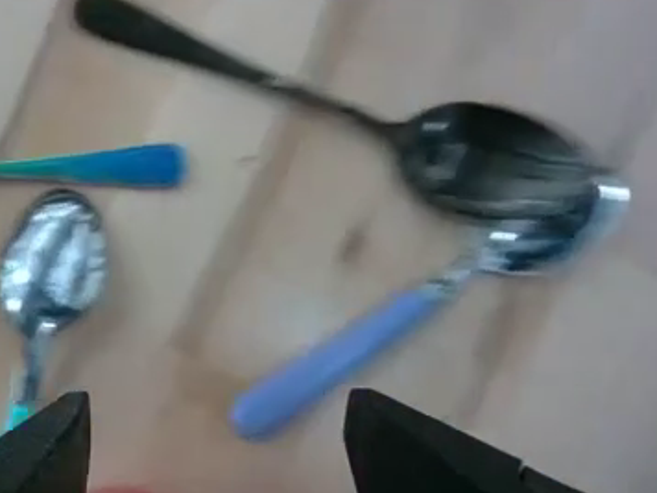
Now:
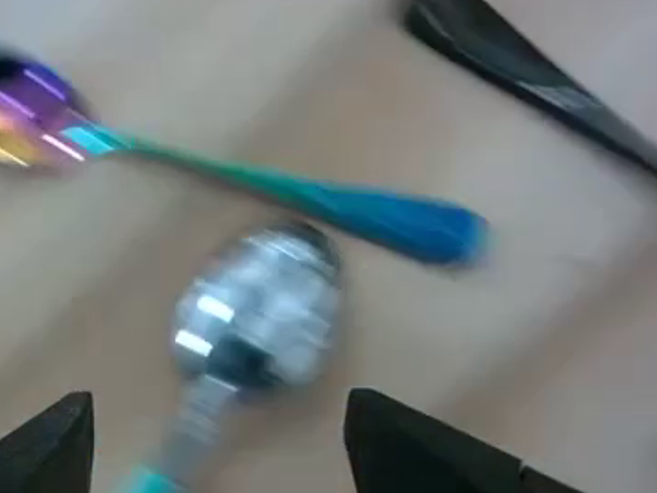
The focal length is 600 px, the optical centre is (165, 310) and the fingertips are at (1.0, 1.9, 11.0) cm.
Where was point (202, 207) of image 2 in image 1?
out of view
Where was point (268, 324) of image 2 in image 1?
[63, 273]
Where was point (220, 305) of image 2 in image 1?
[27, 273]
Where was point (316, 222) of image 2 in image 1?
[69, 186]
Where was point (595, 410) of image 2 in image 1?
[292, 252]
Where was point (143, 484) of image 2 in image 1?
[14, 417]
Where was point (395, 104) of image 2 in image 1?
[98, 86]
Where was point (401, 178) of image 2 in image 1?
[117, 136]
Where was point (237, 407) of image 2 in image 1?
[59, 335]
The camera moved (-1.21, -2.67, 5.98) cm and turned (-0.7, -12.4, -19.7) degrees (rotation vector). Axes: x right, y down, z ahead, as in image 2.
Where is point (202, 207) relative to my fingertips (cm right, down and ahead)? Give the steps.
Same point in image 1: out of view, so can't triangulate
Estimated depth ≈ 18.4 cm
Right of the camera = (x - centre x) × depth / focal length = (202 - 165) × 18.4 / 600 = 1.1 cm
Down from the camera = (y - centre y) × depth / focal length = (207 - 310) × 18.4 / 600 = -3.2 cm
From the fingertips = (right, down, depth) - fingertips = (1.1, -3.2, 18.4) - (1.0, 1.9, 11.0) = (0.1, -5.1, 7.4) cm
Would the fingertips close on that exact spot? no
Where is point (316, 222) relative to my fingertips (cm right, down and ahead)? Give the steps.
Same point in image 1: (69, 186)
Lens distortion: small
Corrected for the turn = (69, 186) rotated by (0.7, 12.4, 19.7) degrees = (246, 176)
Parallax in x = 246 - 316 = -70 px
Pixels from centre = 246 - 165 = 81 px
Depth = (focal length × move right - pixels from centre × move ahead) / parallax = (600 × (-1.21) - 81 × 5.98) / (-70) = (-726 - 484.38) / (-70) = -1210.38 / (-70) = 17.3 cm
Right of the camera = (x - centre x) × depth / focal length = (316 - 165) × 17.3 / 600 = 4.4 cm
Down from the camera = (y - centre y) × depth / focal length = (222 - 310) × 17.3 / 600 = -2.5 cm
From the fingertips = (right, down, depth) - fingertips = (4.4, -2.5, 17.3) - (1.0, 1.9, 11.0) = (3.4, -4.4, 6.3) cm
Would the fingertips close on that exact spot? no
